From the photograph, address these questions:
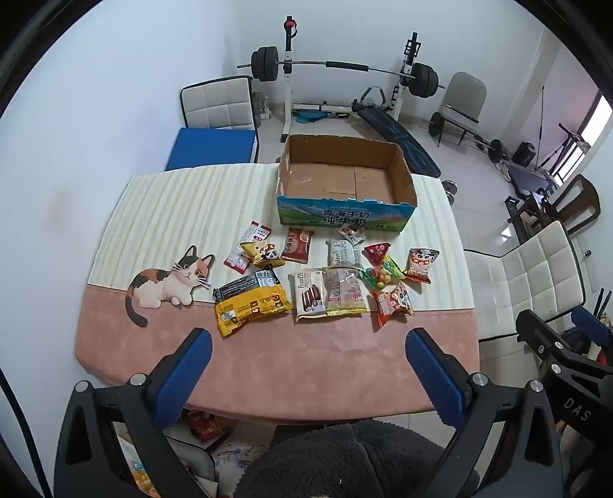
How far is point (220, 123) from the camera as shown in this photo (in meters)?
1.185

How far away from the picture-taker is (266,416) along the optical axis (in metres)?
0.388

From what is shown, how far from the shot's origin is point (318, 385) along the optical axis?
16.62 inches

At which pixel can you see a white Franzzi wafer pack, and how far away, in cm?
[308, 295], 48.8 cm

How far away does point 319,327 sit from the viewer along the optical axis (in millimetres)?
481

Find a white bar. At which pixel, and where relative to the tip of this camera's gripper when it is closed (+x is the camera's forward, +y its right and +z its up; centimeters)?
(342, 253), offset (40.8, 7.5, 3.7)

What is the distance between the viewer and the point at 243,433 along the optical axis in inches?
36.70

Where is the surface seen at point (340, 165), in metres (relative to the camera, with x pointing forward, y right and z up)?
(0.718, 0.097, 0.287)

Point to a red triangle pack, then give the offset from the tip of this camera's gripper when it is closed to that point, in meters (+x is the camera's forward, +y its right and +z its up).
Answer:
(377, 251), offset (0.411, 0.161, 0.042)

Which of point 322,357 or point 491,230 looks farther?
point 491,230

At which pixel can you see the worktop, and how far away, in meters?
(314, 368), 0.440 meters

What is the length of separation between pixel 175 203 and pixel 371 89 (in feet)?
7.485

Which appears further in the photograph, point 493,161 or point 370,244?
point 493,161

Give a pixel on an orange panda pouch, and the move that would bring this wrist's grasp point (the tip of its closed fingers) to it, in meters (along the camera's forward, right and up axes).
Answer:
(393, 303), offset (0.335, 0.175, -0.067)

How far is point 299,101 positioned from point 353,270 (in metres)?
2.359

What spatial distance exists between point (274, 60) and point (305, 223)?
177.1 cm

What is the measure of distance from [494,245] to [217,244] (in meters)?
2.089

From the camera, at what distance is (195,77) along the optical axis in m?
1.038

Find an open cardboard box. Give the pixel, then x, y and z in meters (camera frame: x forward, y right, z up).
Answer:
[345,180], at (0.681, 0.107, 0.223)

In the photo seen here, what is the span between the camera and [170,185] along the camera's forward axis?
69.7 centimetres

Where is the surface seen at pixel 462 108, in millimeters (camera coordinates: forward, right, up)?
(1737, 1611, 1548)

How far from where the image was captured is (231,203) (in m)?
0.647

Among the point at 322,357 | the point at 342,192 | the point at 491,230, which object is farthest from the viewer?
the point at 491,230
